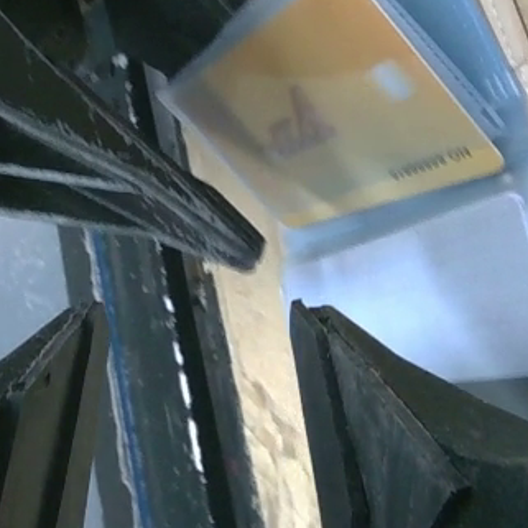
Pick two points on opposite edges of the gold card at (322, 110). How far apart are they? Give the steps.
Actual size ≈ 5.4 cm
Endpoints: (257, 28), (394, 200)
Apparent size = √((394 - 257)² + (200 - 28)²) = 220 px
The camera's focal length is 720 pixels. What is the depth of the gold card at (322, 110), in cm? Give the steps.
Distance = focal length × actual size / apparent size = 720 × 5.4 / 220 = 17.7 cm
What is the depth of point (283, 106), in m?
0.181
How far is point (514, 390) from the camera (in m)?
0.147
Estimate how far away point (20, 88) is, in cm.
14.5
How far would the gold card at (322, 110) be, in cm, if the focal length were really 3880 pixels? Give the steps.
Distance = focal length × actual size / apparent size = 3880 × 5.4 / 220 = 95.2 cm
